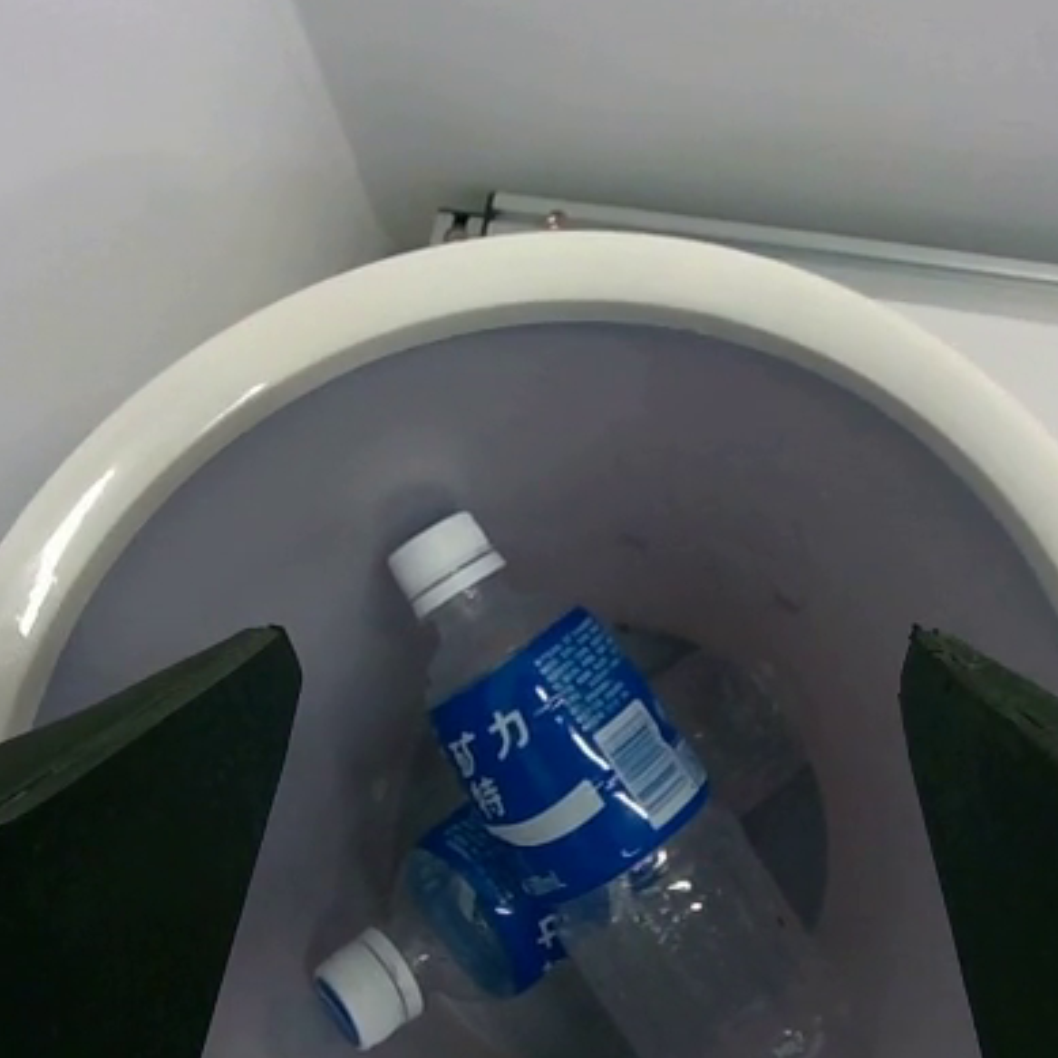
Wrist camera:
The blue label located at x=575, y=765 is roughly 2 in across.
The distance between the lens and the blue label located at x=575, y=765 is 12 in.
